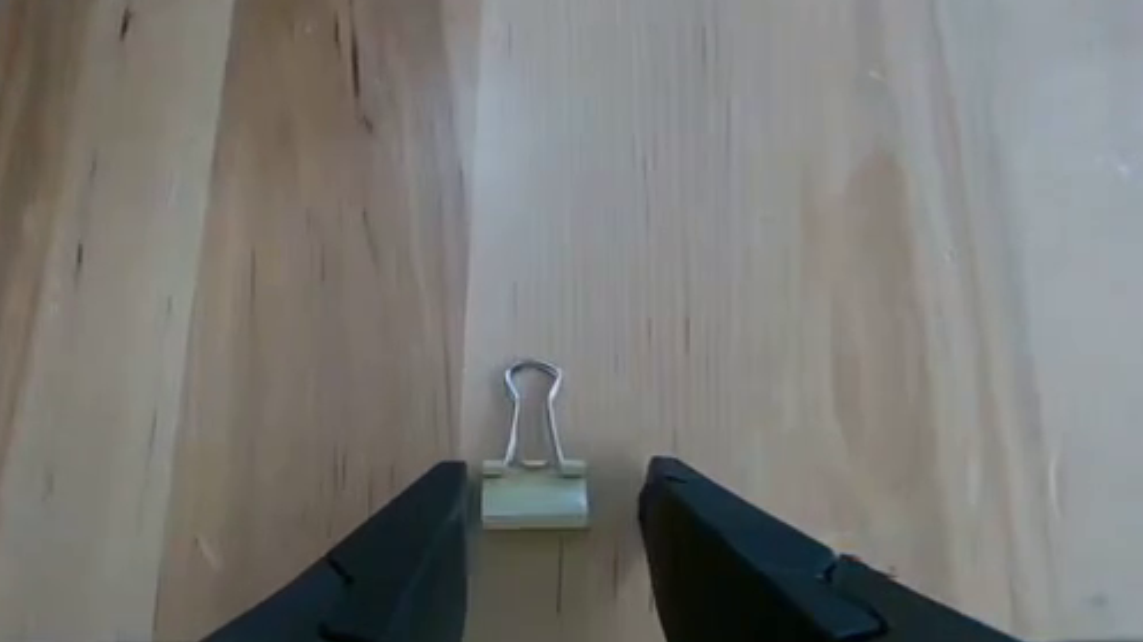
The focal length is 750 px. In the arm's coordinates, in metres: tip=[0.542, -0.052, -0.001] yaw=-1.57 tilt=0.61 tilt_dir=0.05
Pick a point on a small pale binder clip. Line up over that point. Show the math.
Small pale binder clip: pixel (534, 493)
Spot straight below the gripper: (570, 494)
Error right in the picture: about -0.005 m
Error up in the picture: about 0.000 m
Picture right, in the arm's axes = (cos(yaw), sin(yaw)) = (cos(-1.57), sin(-1.57)) = (0.001, -1.000)
Picture up, in the arm's axes = (-sin(yaw), cos(yaw)) = (1.000, 0.001)
Move = error right * picture right + error up * picture up = -0.005 * (0.001, -1.000) + 0.000 * (1.000, 0.001) = (0.000, 0.005) m
Goal = tip + move = (0.542, -0.052) + (0.000, 0.005) = (0.542, -0.047) m
Distance to move = sqrt(0.000^2 + 0.005^2) = 0.005 m
Lined up before the move (within 0.02 m)? 0.005 < 0.02, so yes
